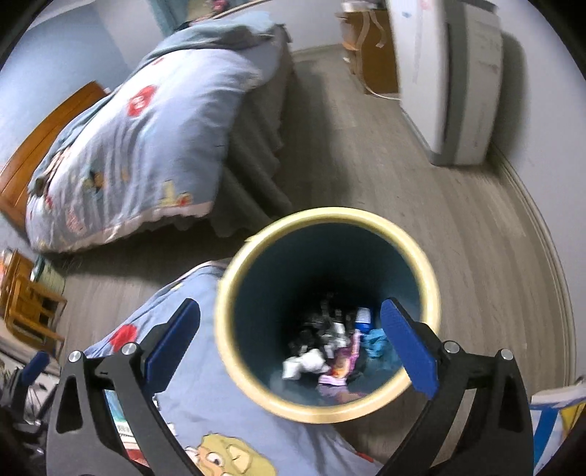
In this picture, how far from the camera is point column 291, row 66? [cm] 147.3 cm
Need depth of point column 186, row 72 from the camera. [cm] 27.4 cm
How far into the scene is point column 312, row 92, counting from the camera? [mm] 1160 mm
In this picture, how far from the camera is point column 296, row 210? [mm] 671 mm
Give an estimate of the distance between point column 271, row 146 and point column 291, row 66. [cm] 148.2 cm
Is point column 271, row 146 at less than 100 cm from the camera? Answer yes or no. Yes
